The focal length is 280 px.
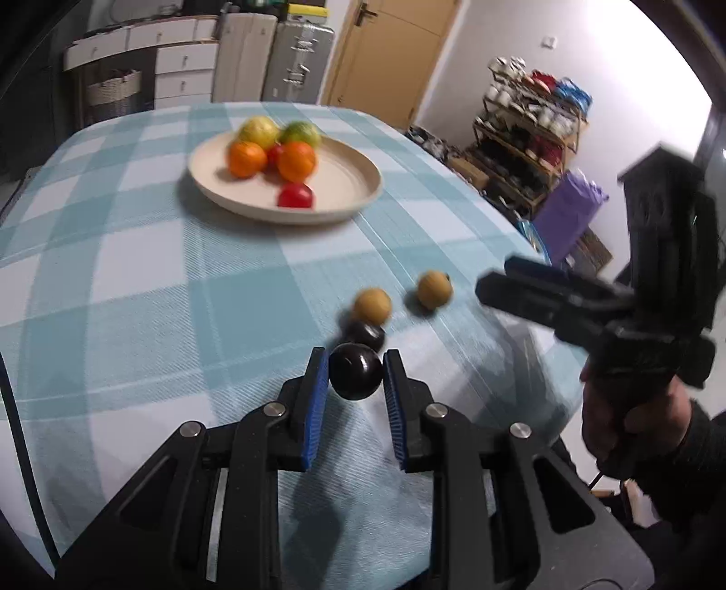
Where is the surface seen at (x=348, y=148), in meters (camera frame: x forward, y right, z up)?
(0.366, -0.011, 0.196)

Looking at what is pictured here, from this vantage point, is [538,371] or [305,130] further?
[305,130]

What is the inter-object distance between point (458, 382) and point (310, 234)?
0.612ft

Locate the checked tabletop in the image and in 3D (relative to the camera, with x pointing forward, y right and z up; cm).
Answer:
[136,282], at (16.9, -17.2, 0.2)

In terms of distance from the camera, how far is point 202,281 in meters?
0.191

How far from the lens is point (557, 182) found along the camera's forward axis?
1.466 meters

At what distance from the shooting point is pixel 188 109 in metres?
0.446

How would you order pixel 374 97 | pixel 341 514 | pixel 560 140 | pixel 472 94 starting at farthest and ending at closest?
pixel 374 97, pixel 472 94, pixel 560 140, pixel 341 514

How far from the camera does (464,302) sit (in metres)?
0.261

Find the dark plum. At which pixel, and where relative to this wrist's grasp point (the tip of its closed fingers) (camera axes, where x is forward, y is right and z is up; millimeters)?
[355,377], offset (-13, 0, -6)

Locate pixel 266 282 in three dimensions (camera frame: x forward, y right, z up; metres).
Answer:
(0.210, -0.070, 0.002)

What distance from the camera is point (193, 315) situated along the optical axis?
0.560ft

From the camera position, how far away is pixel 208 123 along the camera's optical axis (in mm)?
400

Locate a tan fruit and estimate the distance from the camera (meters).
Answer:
[372,305], 0.182 meters

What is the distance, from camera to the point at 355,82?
2126mm

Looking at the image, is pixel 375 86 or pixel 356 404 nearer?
pixel 356 404

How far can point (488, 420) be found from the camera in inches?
7.03

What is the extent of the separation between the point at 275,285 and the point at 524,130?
2168 millimetres

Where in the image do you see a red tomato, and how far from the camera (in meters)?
(295, 196), 0.243 meters

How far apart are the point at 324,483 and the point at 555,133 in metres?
2.002

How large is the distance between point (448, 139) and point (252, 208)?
2754 millimetres
